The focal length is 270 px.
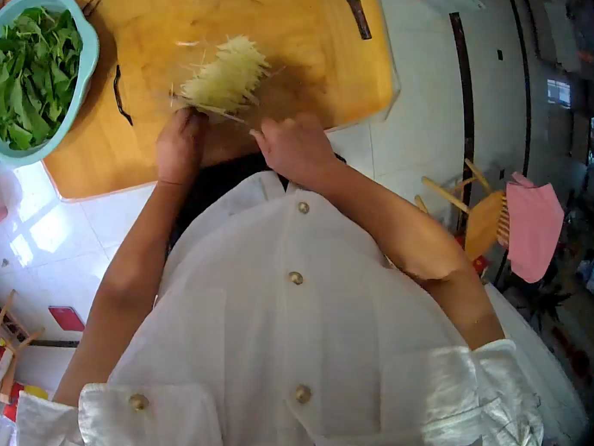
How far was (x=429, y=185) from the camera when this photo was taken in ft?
5.367

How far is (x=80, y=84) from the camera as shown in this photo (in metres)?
0.232

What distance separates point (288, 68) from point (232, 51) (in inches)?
3.98

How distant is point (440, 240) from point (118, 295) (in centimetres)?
39.0

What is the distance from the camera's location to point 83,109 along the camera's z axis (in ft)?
1.076

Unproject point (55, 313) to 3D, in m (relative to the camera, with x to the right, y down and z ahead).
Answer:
(-2.073, 0.882, 1.510)

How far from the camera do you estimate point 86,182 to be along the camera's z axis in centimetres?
40.2

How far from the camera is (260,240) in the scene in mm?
219

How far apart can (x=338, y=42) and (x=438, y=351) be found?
1.609 ft

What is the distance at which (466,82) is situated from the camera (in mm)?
1314

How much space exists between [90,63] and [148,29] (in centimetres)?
13.6

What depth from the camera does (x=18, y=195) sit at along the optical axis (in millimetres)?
1049

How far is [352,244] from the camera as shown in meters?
0.253

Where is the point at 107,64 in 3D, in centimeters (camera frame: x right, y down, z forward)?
(-30.9, -26.9, 30.0)

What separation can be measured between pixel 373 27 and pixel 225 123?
1.214 feet

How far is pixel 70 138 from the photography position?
348 mm

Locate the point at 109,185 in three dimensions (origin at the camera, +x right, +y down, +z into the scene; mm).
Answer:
(-361, -69, 417)
